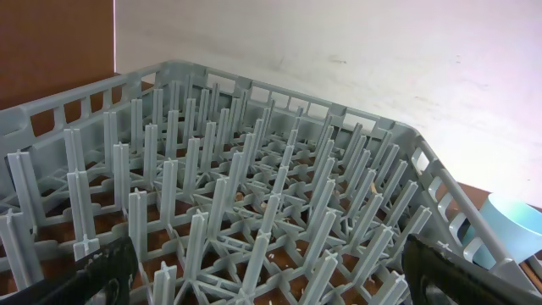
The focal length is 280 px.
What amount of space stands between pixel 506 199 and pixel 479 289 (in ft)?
1.35

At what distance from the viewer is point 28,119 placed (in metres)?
0.28

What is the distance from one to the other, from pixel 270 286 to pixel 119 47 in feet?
2.20

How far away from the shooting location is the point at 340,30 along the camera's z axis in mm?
531

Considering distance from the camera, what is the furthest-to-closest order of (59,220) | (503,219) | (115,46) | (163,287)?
(115,46) > (503,219) > (59,220) > (163,287)

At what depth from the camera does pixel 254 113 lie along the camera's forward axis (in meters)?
0.56

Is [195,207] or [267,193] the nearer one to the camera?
[195,207]

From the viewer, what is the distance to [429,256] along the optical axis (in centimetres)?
8.0

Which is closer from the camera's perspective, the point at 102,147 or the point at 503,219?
the point at 503,219

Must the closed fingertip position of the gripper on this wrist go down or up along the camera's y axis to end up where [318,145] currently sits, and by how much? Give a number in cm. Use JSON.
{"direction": "up", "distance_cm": 4.9}

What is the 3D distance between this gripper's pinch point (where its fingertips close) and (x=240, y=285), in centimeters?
18.2

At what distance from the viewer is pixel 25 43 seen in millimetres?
461

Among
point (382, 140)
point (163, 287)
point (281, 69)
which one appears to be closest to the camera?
point (163, 287)

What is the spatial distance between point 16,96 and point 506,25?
0.85m

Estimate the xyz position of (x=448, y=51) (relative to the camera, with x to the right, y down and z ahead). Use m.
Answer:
(0.325, -0.187, 0.499)

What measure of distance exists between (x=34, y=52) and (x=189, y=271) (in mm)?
505

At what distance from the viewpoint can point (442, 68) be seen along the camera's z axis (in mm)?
514

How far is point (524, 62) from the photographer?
47.8 centimetres

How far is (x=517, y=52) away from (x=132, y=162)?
2.136 ft

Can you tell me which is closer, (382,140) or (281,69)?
(382,140)

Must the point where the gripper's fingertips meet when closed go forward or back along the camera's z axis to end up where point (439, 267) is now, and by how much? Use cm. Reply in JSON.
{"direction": "back", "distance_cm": 2.0}

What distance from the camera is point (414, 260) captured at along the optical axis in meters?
0.09

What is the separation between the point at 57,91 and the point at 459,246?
2.377 ft

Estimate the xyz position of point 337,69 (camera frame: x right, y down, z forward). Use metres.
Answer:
(0.135, -0.171, 0.563)

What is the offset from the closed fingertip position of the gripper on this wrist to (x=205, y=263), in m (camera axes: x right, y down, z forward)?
(-0.065, 0.077, 0.178)

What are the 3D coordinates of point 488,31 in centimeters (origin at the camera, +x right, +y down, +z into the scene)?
(37.7, -21.1, 47.3)

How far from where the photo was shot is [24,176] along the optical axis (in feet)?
0.76
